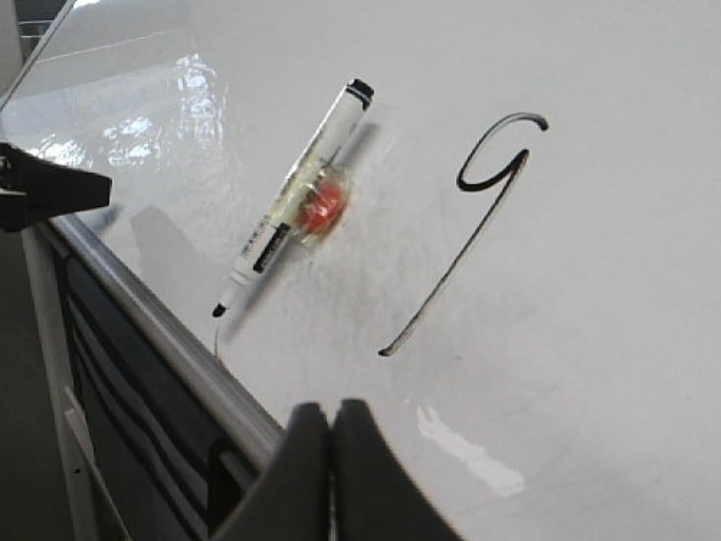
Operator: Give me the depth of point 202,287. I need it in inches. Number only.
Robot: 16.0
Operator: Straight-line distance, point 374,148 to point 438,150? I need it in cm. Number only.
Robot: 4.2
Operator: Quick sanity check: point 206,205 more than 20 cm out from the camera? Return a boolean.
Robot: true
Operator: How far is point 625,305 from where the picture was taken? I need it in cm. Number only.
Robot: 23.9
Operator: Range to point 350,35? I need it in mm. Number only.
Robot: 411
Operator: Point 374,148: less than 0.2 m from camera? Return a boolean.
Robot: false
